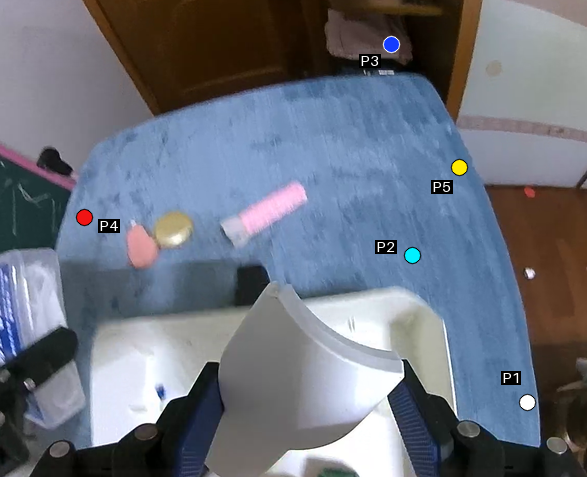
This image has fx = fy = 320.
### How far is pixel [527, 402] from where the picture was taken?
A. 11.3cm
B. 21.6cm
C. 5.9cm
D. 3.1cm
B

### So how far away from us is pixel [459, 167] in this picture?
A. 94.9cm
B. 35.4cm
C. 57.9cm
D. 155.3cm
B

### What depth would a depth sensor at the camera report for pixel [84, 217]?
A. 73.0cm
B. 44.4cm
B

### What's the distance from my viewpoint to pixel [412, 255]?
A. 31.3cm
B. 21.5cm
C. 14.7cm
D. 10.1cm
A

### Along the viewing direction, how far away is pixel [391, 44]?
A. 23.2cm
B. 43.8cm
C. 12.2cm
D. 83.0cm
D

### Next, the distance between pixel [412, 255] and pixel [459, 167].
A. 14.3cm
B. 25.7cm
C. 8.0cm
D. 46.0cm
A

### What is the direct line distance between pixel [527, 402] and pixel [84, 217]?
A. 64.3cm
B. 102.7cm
A

